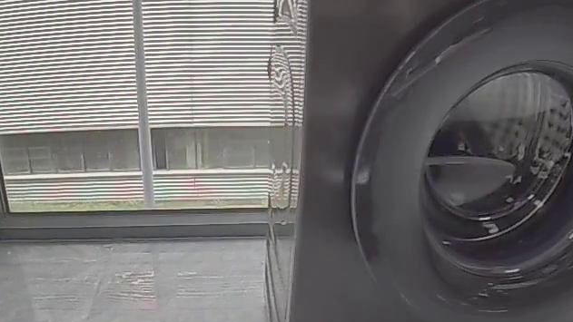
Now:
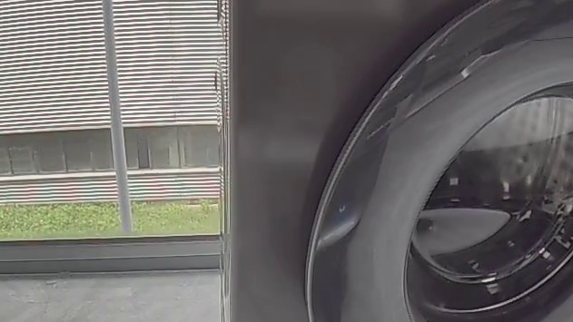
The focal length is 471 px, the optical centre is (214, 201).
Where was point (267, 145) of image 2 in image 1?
[326, 99]
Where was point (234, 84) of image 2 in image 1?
[307, 58]
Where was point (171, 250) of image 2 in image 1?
[215, 220]
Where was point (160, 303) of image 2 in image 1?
[207, 262]
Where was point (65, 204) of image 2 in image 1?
[122, 178]
